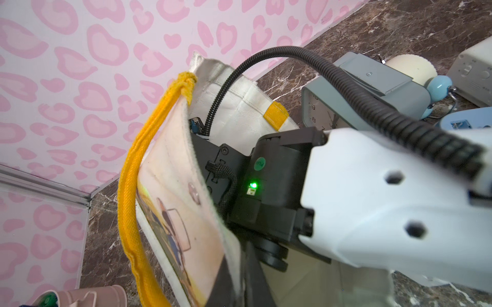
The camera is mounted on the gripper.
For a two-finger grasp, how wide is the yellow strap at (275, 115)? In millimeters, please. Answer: The yellow strap at (275, 115): about 24 mm.
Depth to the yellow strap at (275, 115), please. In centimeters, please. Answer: It's about 19.7 cm away.
